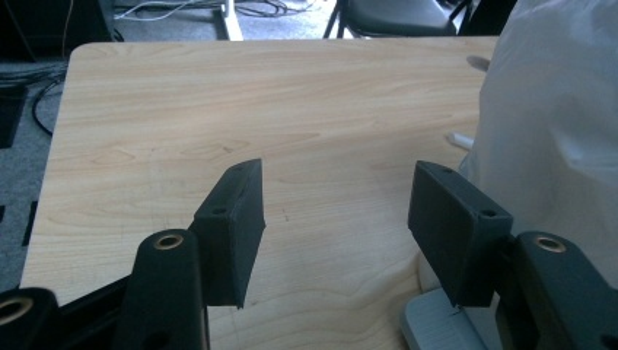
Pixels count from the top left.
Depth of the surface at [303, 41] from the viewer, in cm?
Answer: 44.9 centimeters.
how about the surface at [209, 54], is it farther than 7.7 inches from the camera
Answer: yep
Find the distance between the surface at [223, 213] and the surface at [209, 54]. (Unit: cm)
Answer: It comes to 36.9 centimeters.
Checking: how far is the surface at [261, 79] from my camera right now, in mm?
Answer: I'd say 372 millimeters.
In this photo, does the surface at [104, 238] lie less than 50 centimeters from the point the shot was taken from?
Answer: yep
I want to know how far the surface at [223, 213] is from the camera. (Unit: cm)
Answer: Depth: 7.5 centimeters.
